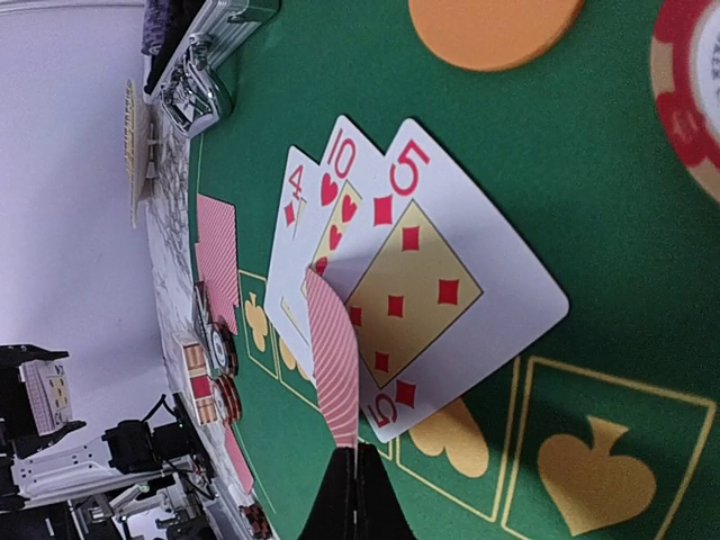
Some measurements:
> Please report the distance between the lens and the surface at (497, 243). In m, please. Roughly is fine.
about 0.08 meters
> Given the surface at (610, 416) and the surface at (357, 151), return the one closer to the camera.
the surface at (610, 416)
> Tell me the distance from the viewpoint to the surface at (381, 131). In m, please. Roughly is fine.
about 0.11 meters
> whether the surface at (428, 493) is farther from the viewer than the surface at (466, 254)
Write 1 for yes and 0 for no.
1
> Judging from the image, how far is the surface at (610, 416) from the surface at (497, 243)? In m, please. Roughly is fine.
about 0.05 meters
